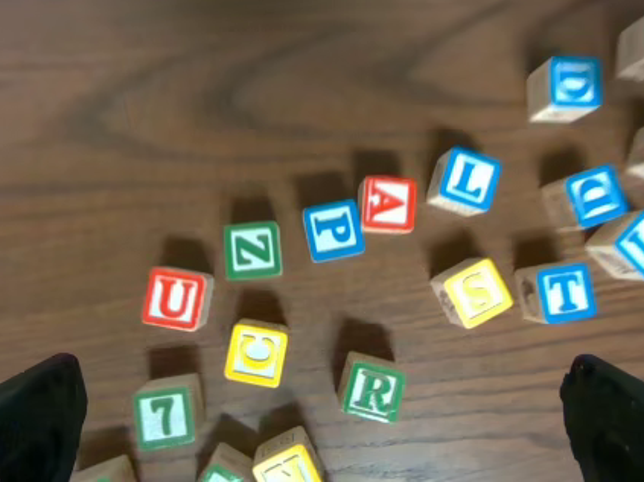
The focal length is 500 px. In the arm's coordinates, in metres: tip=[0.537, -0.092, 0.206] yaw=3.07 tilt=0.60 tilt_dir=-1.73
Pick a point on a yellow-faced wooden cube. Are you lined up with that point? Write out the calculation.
Yellow-faced wooden cube: pixel (261, 338)
Where the gripper would land if it went straight down: (298, 312)
Offset right in the image ~ -0.020 m
Offset up in the image ~ -0.012 m
Image right, in the arm's axes = (cos(yaw), sin(yaw)) = (cos(3.07), sin(3.07)) = (-0.997, 0.072)
Image up, in the arm's axes = (-sin(yaw), cos(yaw)) = (-0.072, -0.997)
Move = offset right * image right + offset up * image up = -0.020 * (-0.997, 0.072) + (-0.012) * (-0.072, -0.997) = (0.021, 0.011) m
Goal = tip + move = (0.537, -0.092) + (0.021, 0.011) = (0.558, -0.081) m
Distance to move = sqrt(0.021**2 + 0.011**2) = 0.024 m
Lined up (within 0.02 m)? 0.024 >= 0.02, so no
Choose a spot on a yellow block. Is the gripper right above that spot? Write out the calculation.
Yellow block: pixel (477, 291)
Where the gripper would land if it went straight down: (298, 312)
Offset right in the image ~ 0.100 m
Offset up in the image ~ 0.013 m
Image right, in the arm's axes = (cos(yaw), sin(yaw)) = (cos(3.07), sin(3.07)) = (-0.997, 0.072)
Image up, in the arm's axes = (-sin(yaw), cos(yaw)) = (-0.072, -0.997)
Move = offset right * image right + offset up * image up = 0.100 * (-0.997, 0.072) + 0.013 * (-0.072, -0.997) = (-0.101, -0.006) m
Goal = tip + move = (0.537, -0.092) + (-0.101, -0.006) = (0.436, -0.098) m
Distance to move = sqrt((-0.101)**2 + (-0.006)**2) = 0.101 m
Lined up (within 0.02 m)? 0.101 >= 0.02, so no
